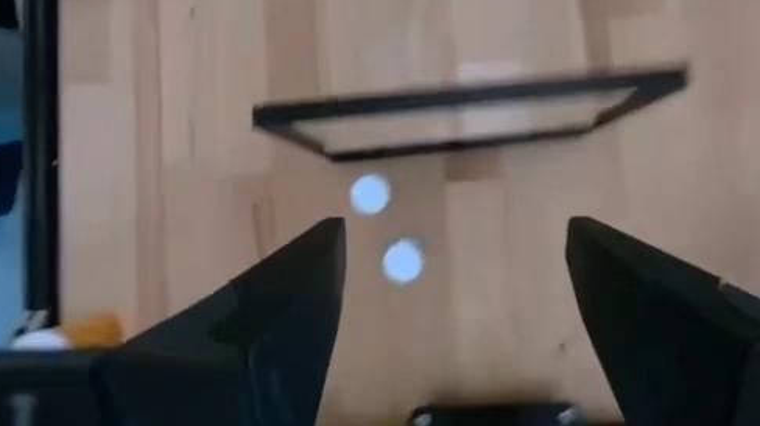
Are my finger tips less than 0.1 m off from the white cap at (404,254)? no
